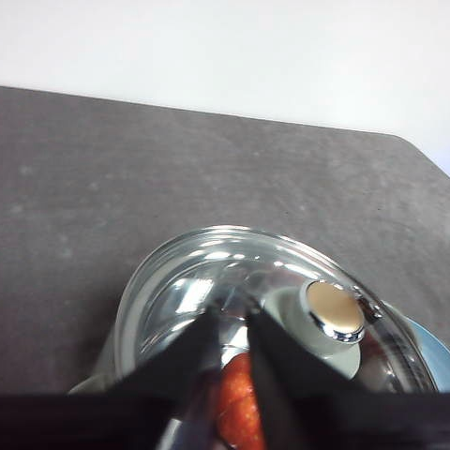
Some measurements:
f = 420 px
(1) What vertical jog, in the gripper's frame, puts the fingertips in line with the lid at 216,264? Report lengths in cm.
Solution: 8.0 down
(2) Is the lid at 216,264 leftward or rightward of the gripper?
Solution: left
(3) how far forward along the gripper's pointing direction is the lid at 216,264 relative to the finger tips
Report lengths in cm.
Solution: 19.9
